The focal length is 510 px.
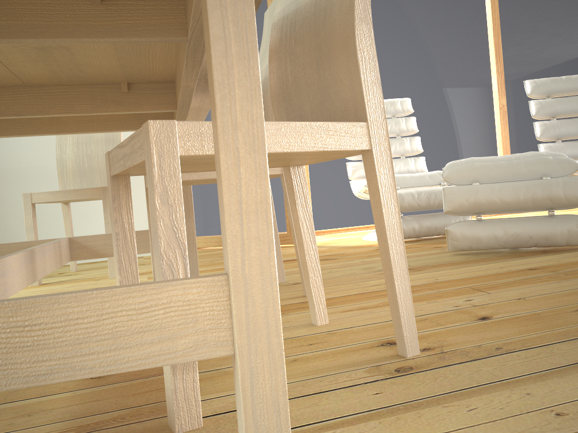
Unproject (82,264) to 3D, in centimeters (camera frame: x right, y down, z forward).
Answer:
(-132, 30, 323)

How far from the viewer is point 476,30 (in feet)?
14.2

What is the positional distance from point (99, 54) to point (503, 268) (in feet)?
4.80

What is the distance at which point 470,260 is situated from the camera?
2029mm

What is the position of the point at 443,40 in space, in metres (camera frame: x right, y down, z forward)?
(1.31, -1.49, 4.25)

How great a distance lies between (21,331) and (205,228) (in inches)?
118

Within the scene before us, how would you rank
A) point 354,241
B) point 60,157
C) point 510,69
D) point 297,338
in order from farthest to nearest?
point 510,69 > point 354,241 > point 60,157 > point 297,338

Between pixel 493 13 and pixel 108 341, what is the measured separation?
470 cm

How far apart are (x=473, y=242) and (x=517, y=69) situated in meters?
2.98

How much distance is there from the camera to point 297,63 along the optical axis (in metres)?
1.08

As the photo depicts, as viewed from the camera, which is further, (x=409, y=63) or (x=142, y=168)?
(x=409, y=63)

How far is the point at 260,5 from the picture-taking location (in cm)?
318

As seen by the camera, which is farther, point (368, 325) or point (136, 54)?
point (136, 54)

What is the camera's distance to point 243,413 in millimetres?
569

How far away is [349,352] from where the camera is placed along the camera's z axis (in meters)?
1.01

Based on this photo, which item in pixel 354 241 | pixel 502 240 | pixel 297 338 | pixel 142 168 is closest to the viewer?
pixel 142 168

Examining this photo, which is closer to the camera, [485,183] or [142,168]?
[142,168]

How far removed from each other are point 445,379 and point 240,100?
0.56 m

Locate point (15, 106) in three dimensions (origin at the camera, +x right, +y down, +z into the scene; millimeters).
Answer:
(-829, -333, 1523)

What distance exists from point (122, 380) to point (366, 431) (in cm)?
50

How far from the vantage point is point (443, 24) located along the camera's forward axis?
4244 millimetres

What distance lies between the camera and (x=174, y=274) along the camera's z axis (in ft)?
2.33

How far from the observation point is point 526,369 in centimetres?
84
